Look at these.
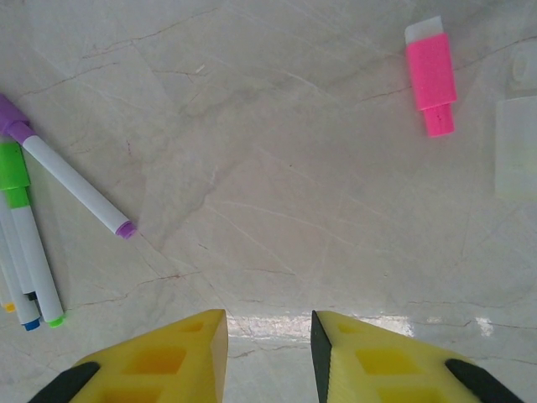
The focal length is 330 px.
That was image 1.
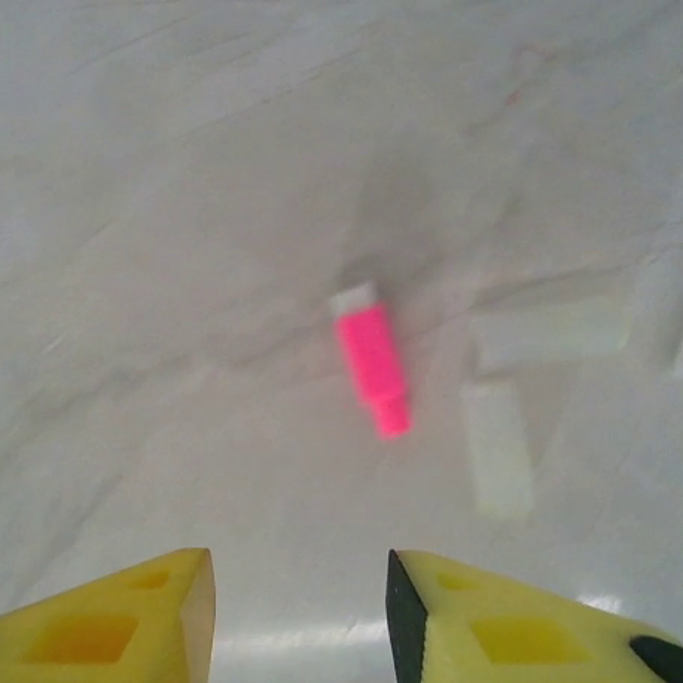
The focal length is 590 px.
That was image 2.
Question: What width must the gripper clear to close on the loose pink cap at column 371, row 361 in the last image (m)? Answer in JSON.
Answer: {"result_m": 0.014}

